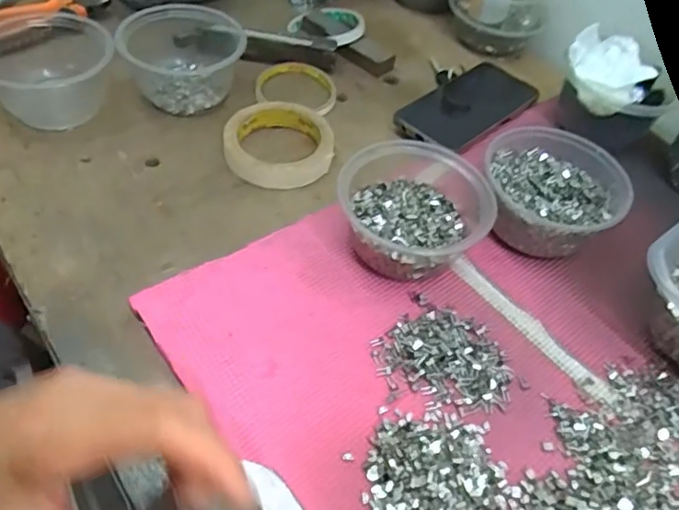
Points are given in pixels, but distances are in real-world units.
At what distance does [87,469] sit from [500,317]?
0.32m

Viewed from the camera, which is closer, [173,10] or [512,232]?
[512,232]

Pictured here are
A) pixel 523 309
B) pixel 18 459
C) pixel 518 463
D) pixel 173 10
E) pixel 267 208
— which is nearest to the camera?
pixel 18 459

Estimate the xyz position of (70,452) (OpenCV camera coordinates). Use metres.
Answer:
(-0.094, 0.069, 0.210)

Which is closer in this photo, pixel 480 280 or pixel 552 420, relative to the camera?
pixel 552 420

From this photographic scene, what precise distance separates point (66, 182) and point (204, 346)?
0.20 m

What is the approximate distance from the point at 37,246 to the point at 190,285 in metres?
0.13

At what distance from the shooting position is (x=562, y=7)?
0.68 meters

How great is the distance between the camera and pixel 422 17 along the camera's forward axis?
74.8 centimetres

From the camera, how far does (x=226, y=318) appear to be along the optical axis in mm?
424

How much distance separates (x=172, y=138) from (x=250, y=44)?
15.1 cm

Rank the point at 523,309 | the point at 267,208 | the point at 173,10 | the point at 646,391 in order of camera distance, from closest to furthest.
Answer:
the point at 646,391
the point at 523,309
the point at 267,208
the point at 173,10

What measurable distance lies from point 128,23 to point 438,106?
374 mm

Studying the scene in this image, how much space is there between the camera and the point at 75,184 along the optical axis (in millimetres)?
501

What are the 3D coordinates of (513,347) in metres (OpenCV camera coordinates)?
(0.127, 0.067, 0.435)

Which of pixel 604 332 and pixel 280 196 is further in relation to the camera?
pixel 280 196

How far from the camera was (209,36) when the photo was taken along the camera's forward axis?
62.1 centimetres

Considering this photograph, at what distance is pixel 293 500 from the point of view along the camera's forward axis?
350mm

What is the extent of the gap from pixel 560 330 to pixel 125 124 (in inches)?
16.61

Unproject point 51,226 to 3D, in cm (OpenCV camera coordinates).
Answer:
(-22.7, -2.3, 47.2)

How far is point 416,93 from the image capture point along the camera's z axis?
617 mm

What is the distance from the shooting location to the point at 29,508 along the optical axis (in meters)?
0.21

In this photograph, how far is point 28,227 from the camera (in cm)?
46.7
